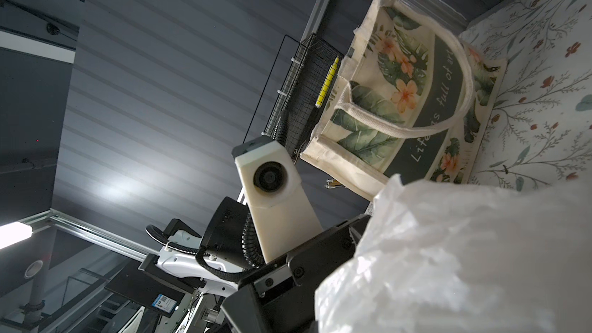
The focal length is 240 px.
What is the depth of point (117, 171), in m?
0.755
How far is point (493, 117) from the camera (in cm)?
39.3
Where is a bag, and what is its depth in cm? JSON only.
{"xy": [404, 119], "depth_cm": 33.4}
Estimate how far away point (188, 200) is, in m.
0.792
